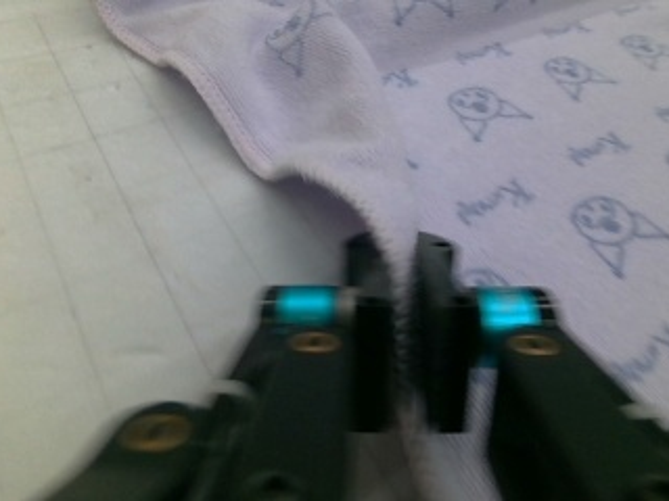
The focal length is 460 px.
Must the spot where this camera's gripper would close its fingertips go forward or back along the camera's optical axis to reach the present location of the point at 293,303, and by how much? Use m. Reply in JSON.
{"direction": "back", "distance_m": 0.035}

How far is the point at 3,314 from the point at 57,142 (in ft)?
0.18

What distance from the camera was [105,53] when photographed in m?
0.16

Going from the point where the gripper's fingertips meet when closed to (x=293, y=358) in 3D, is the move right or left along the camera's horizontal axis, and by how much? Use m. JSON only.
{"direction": "left", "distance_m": 0.020}

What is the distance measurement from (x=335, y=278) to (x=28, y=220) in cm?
8.1

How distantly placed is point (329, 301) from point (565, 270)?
0.217ft

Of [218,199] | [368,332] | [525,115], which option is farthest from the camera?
[525,115]

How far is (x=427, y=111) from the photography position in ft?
0.50

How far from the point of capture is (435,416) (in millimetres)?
78

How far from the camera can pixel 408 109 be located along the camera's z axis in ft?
0.50

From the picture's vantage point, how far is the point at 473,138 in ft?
0.47

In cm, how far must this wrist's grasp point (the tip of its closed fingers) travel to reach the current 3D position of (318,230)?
2.3

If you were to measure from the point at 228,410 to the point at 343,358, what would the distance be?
0.056ft

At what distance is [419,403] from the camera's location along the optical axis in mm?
84

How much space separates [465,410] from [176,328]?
0.213 ft

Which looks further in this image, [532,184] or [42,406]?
[532,184]

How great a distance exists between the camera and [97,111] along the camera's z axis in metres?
0.14

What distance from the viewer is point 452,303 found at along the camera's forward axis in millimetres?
75

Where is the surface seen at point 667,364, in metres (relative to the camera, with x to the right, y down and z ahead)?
(0.072, 0.025, 0.095)

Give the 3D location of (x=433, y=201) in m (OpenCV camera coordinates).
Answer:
(0.027, -0.013, 0.122)

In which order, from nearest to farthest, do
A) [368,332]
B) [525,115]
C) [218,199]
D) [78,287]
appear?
1. [368,332]
2. [78,287]
3. [218,199]
4. [525,115]

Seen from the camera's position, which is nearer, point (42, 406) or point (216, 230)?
point (42, 406)

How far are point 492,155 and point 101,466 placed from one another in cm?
12.8

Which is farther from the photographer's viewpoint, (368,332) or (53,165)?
(53,165)

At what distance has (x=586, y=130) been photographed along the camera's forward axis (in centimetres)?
15.5

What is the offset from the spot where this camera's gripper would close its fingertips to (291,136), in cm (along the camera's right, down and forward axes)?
(-2.6, -4.0, 1.7)

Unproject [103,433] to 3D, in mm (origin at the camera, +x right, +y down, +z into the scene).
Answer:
(-45, 36, 90)
